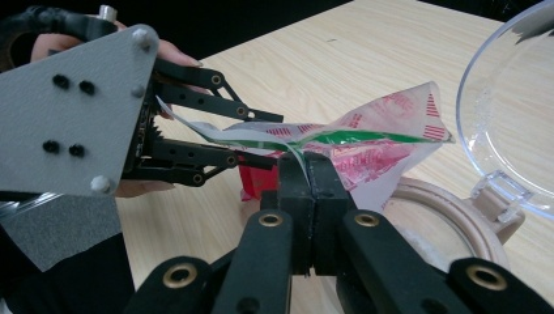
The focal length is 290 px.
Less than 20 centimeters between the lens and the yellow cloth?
Can't see any yellow cloth.
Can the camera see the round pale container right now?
Yes.
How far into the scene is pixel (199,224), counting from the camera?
Roughly 26.1 centimeters.
